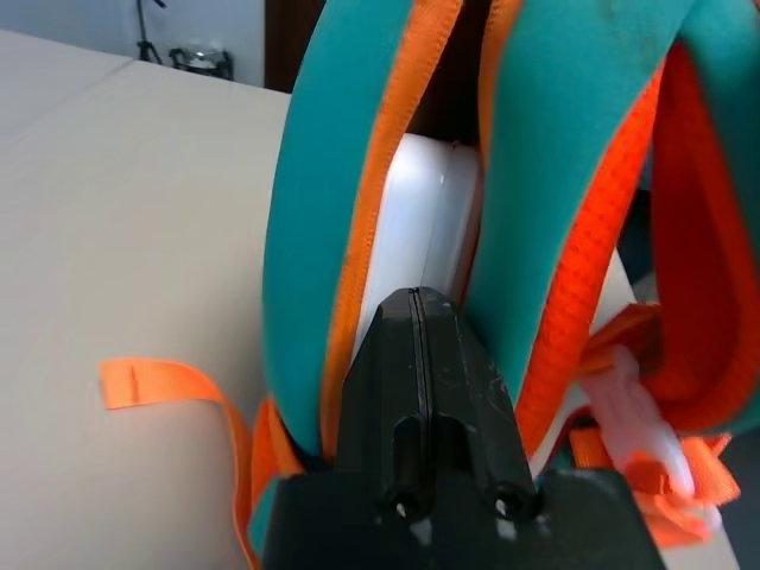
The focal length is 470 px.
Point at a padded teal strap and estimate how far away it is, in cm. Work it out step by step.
Pixel: (315, 242)
Endpoints: (270, 208), (350, 225)
Size in pixels = sqrt((350 - 270)^2 + (225 - 208)^2) = 82 px
True size ≈ 2.1 cm
Distance = focal length * true size / size in pixels = 470 * 2.1 / 82 = 12.0 cm
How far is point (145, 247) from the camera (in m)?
0.356
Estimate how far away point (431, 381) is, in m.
0.088
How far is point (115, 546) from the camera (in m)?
0.210
